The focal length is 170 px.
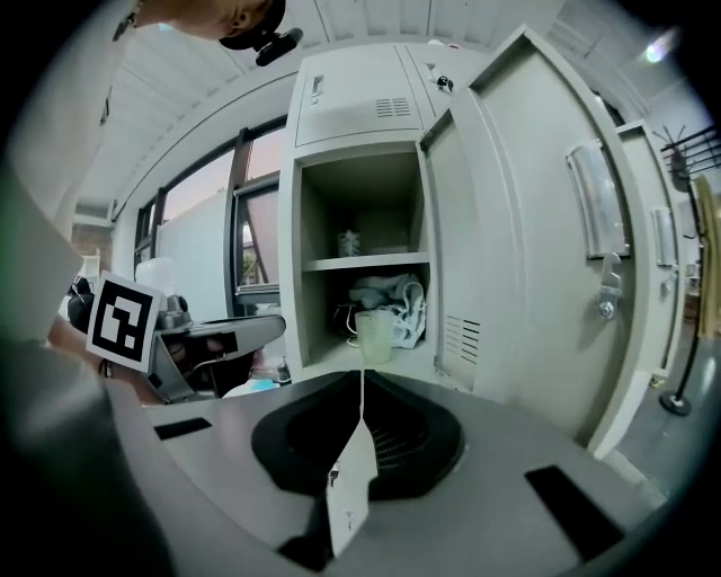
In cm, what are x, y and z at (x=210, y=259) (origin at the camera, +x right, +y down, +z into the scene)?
(-127.1, -24.5, 116.9)

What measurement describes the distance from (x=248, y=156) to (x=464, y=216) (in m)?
1.828

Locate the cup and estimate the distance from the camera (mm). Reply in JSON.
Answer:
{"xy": [376, 334], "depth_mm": 331}

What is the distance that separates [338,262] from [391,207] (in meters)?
0.407

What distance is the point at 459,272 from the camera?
8.78 inches

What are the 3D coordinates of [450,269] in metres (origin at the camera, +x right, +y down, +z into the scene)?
(0.137, -0.029, 0.242)

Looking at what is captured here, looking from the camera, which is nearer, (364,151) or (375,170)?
(364,151)

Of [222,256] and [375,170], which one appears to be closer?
[375,170]

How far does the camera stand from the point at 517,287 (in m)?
0.133

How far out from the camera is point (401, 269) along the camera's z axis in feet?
1.544

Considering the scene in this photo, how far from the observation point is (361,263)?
1.098ft

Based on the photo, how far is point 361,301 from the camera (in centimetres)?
50.3

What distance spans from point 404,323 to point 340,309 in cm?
19.3

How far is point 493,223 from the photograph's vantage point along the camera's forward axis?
0.151m

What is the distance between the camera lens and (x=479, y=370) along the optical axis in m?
0.181

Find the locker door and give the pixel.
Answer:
[530,224]

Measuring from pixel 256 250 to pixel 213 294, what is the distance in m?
0.553

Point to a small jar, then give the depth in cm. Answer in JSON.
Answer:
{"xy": [348, 243], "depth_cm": 52.1}

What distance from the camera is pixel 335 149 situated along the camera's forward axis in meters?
0.273

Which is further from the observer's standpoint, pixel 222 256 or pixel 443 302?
pixel 222 256
